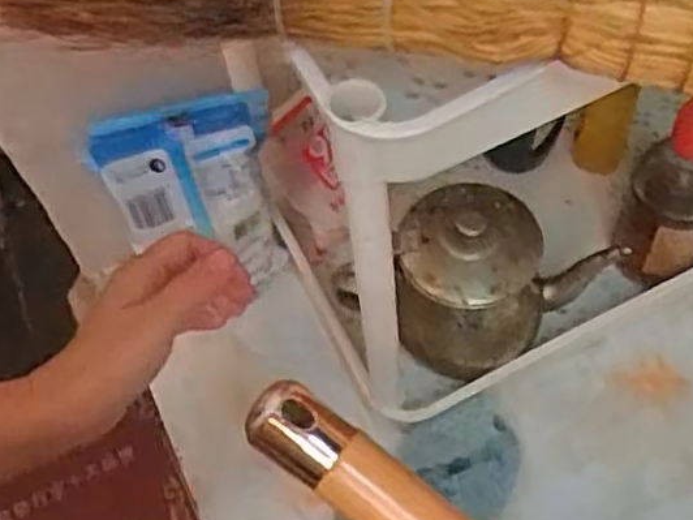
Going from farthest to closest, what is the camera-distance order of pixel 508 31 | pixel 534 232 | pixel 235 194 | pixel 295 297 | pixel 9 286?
1. pixel 9 286
2. pixel 295 297
3. pixel 235 194
4. pixel 534 232
5. pixel 508 31

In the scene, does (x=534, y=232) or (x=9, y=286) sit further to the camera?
(x=9, y=286)

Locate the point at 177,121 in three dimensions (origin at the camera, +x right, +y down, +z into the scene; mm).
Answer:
(-100, -82, 520)

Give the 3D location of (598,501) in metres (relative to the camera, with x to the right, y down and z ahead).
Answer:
(0.154, 0.147, 0.523)

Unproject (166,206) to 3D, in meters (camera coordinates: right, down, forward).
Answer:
(-0.112, -0.033, 0.544)

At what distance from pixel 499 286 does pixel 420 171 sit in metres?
0.170

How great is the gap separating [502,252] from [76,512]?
981 millimetres

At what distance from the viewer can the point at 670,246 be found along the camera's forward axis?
1.823 feet

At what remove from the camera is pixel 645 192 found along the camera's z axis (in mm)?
531

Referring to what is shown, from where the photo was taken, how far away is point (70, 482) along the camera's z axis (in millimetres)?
1269

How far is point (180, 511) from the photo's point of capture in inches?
49.54

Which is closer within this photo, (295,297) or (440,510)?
(440,510)

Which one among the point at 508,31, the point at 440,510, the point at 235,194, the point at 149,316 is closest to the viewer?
the point at 508,31

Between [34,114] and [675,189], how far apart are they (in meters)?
0.372

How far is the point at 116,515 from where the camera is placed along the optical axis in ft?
4.135

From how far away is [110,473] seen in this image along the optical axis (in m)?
1.286

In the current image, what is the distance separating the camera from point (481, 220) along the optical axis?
491 millimetres

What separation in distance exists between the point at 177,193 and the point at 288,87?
0.095 meters

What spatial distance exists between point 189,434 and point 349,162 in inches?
11.92

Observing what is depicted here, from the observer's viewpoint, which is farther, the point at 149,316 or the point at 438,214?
the point at 438,214

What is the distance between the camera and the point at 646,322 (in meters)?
0.576

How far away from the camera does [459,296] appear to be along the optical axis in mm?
481

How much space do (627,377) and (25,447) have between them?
0.366 meters
